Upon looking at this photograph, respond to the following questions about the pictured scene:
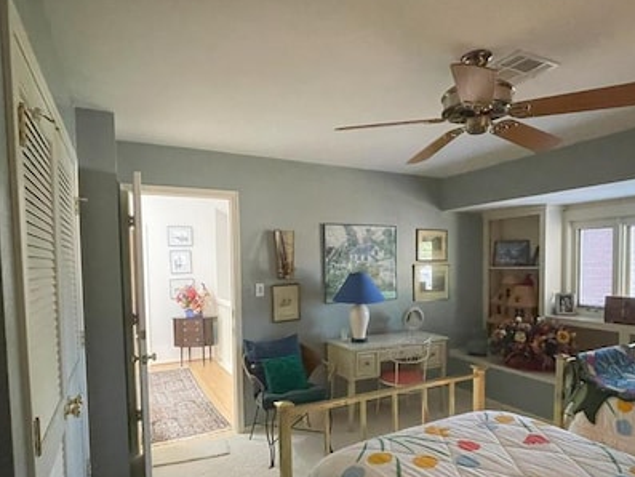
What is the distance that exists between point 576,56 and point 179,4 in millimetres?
1692

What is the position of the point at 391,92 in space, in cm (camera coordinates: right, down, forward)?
(42, -78, 240)

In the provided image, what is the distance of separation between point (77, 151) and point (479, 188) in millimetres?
3333

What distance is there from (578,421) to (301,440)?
2.08 metres

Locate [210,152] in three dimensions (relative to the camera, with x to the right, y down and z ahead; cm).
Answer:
(-86, -67, 366)

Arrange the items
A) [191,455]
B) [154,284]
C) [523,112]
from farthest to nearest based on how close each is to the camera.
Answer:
1. [154,284]
2. [191,455]
3. [523,112]

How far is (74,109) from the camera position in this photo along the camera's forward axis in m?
2.68

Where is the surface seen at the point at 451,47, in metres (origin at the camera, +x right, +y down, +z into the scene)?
(0.59, -0.81, 1.91)

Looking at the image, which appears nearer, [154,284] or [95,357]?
[95,357]

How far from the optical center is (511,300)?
4427mm

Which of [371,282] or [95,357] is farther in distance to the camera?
[371,282]

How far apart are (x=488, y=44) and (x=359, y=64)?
22.8 inches

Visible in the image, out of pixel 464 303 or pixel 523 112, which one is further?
pixel 464 303

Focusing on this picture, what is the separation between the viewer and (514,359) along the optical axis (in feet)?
12.9

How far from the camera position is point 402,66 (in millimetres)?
2098

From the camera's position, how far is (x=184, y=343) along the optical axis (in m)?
6.10

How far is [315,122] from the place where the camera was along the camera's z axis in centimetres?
289

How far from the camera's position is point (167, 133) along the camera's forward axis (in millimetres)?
3207

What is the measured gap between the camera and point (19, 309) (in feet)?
3.52

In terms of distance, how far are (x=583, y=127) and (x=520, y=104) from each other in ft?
4.78

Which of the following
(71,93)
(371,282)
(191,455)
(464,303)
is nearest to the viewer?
(71,93)

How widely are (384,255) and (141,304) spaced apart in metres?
2.46

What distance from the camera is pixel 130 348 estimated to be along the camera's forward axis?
2760mm
